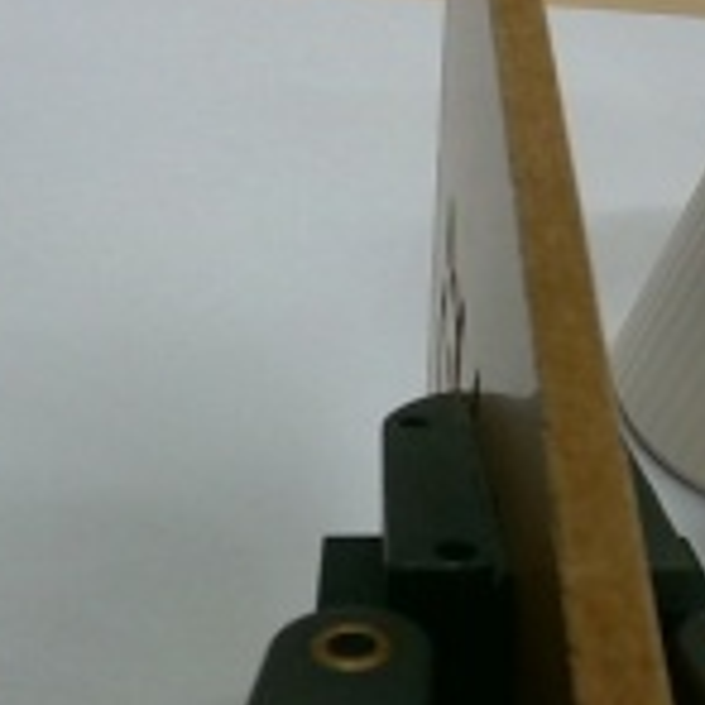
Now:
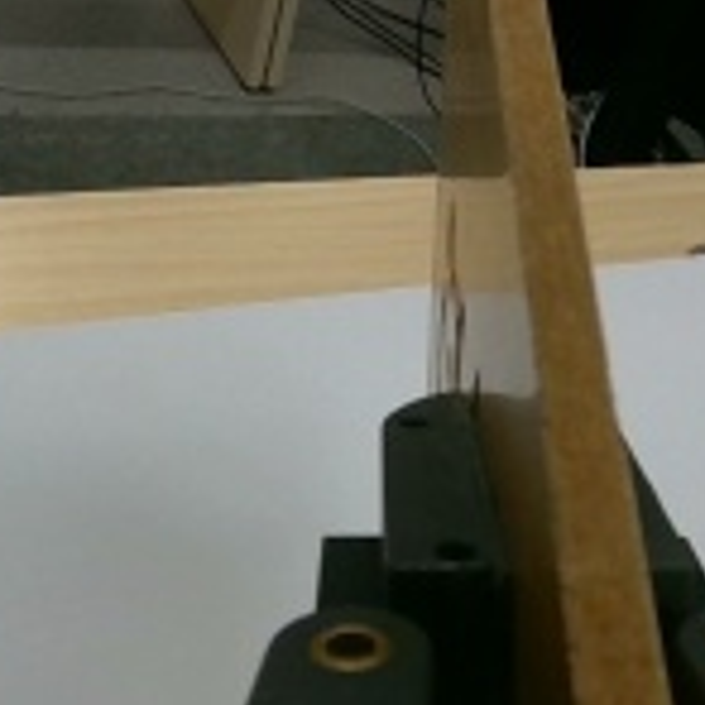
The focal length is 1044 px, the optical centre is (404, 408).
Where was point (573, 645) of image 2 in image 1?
on the gripper
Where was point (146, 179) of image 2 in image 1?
hidden
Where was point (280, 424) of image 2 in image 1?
[363, 51]
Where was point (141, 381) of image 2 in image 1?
[272, 18]
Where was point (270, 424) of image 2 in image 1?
[357, 50]
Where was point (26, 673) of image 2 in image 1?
[220, 127]
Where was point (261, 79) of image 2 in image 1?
hidden
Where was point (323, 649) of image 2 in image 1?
on the gripper
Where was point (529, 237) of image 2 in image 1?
on the gripper
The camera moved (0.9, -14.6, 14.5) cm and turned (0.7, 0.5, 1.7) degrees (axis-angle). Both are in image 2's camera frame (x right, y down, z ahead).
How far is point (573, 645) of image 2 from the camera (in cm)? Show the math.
Match in image 1: it moves with the camera, so can't triangulate
Estimated depth ≈ 5.9 cm
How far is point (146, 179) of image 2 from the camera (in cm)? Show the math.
Match in image 1: hidden, so can't triangulate
Estimated depth ≈ 147.8 cm
